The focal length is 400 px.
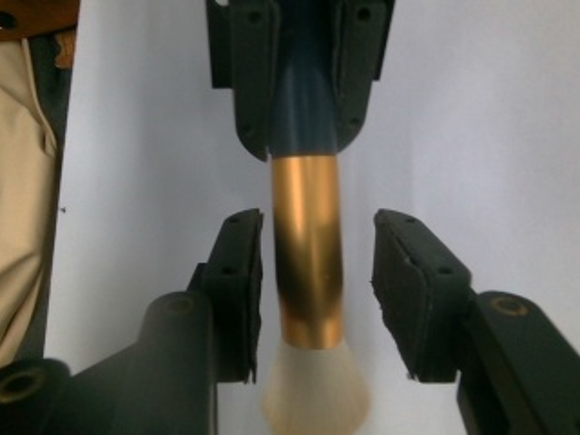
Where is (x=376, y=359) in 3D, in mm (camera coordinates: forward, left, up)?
(144, -31, -52)

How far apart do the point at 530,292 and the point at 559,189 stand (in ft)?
0.129

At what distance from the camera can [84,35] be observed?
156 mm

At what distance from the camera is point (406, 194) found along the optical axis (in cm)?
14.7

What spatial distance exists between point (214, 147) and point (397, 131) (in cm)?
7.0

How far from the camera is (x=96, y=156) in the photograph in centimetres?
15.2

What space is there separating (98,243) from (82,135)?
0.043m

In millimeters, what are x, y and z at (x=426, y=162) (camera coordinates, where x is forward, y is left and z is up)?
(148, -51, 21)

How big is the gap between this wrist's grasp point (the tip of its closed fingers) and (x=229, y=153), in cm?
5.8

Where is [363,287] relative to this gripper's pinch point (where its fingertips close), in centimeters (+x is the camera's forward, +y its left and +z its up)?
(3.3, -2.0, -1.9)

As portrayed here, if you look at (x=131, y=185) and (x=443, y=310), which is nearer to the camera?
(x=443, y=310)

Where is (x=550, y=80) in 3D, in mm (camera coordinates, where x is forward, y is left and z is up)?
(148, -97, 51)

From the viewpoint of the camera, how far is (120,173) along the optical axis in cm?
15.1

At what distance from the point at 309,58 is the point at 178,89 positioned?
7.7 centimetres

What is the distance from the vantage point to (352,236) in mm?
147

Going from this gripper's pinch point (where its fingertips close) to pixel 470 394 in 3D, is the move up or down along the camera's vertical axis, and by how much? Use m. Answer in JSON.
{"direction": "down", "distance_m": 0.023}

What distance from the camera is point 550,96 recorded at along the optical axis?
5.80 inches

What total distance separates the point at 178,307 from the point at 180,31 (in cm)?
12.6

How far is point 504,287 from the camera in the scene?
14.4cm

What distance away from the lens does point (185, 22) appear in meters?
0.155

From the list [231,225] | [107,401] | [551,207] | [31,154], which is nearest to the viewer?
[107,401]

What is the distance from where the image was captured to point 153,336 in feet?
0.202

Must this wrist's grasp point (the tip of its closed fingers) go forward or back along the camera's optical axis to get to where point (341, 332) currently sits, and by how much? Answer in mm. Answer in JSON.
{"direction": "back", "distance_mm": 23}

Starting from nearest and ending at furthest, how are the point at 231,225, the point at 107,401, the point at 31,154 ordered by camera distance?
the point at 107,401 < the point at 231,225 < the point at 31,154

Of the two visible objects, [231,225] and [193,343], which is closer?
[193,343]

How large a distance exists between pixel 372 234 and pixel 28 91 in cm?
23.9

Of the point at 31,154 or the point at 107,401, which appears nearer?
the point at 107,401
